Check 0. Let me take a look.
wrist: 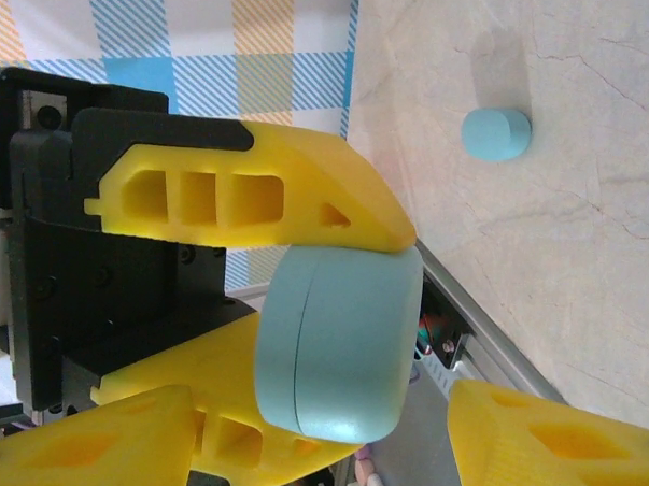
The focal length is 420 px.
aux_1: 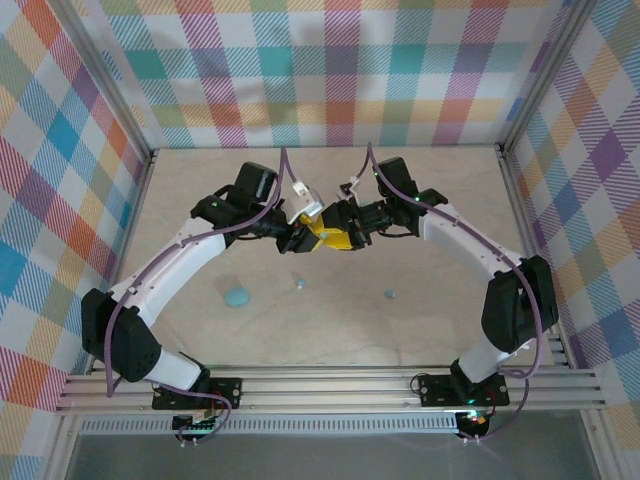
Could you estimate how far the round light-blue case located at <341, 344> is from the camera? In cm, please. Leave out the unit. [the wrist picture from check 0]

7.2

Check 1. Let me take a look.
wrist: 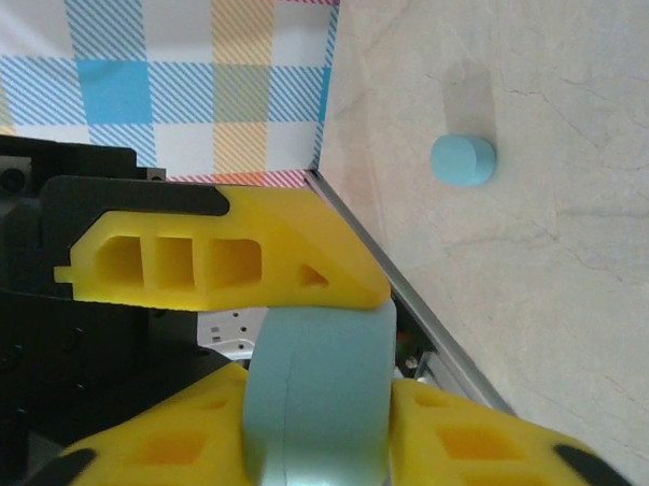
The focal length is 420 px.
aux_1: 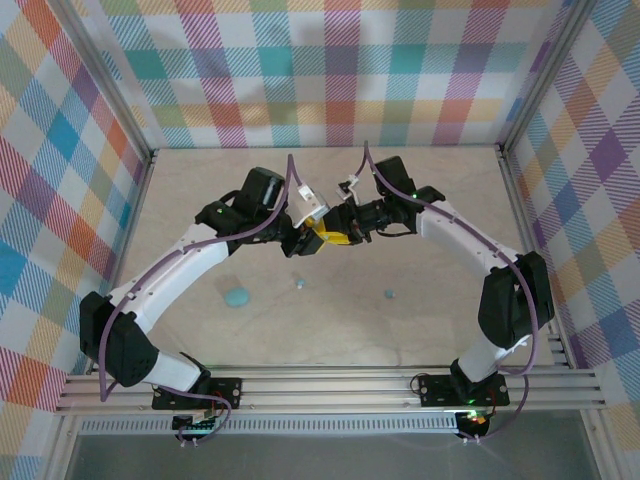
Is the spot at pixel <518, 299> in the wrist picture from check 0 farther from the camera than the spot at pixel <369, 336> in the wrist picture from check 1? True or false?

true

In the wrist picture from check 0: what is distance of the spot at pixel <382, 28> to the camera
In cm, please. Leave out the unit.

51.6

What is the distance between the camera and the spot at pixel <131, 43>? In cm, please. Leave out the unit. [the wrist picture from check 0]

54.9

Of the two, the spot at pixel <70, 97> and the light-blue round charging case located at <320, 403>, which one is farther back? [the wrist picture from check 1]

spot at pixel <70, 97>

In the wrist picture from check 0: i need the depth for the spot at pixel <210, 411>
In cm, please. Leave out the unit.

9.2

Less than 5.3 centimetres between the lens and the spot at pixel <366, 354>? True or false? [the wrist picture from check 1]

false

